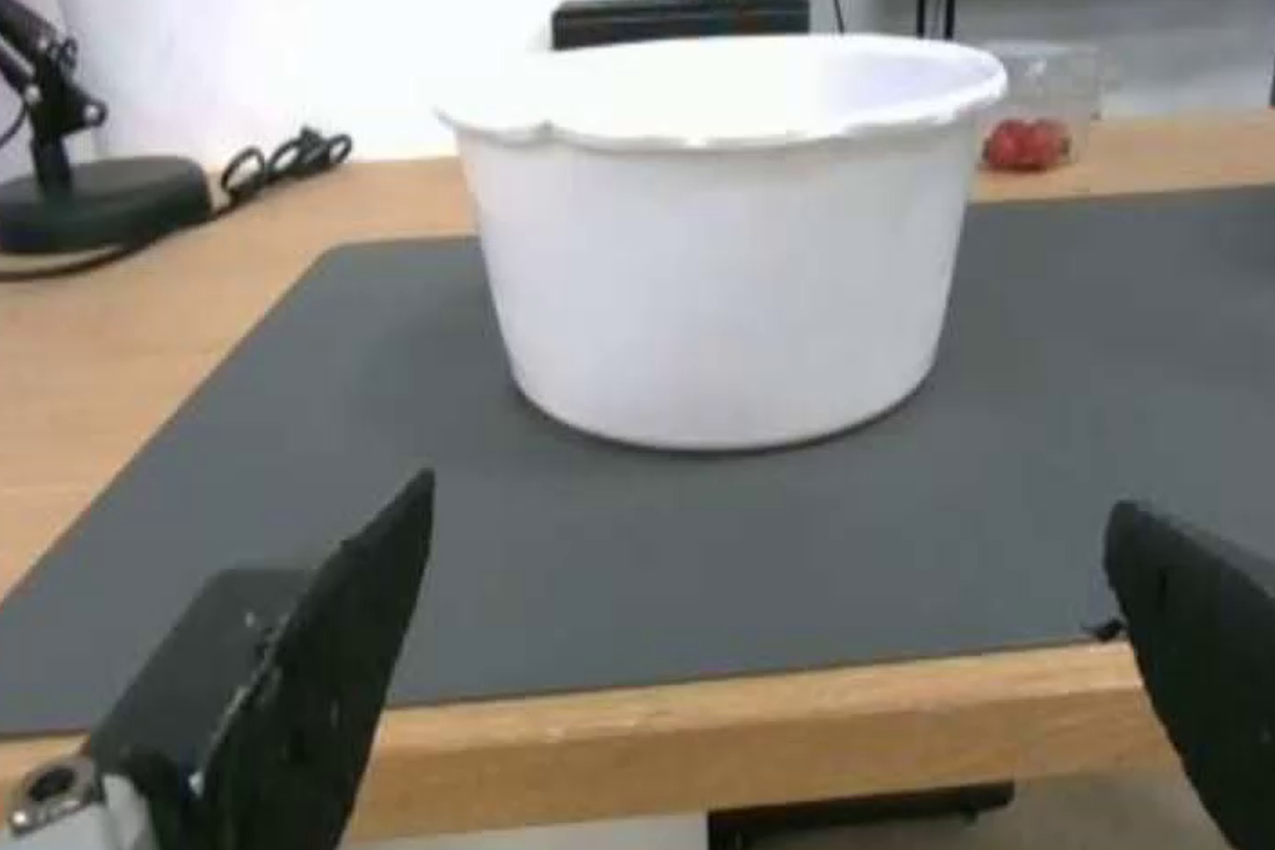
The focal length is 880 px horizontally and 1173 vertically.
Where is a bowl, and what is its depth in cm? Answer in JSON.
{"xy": [727, 238], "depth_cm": 28.8}
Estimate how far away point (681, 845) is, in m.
1.159
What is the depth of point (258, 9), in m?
0.779
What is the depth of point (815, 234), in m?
0.291
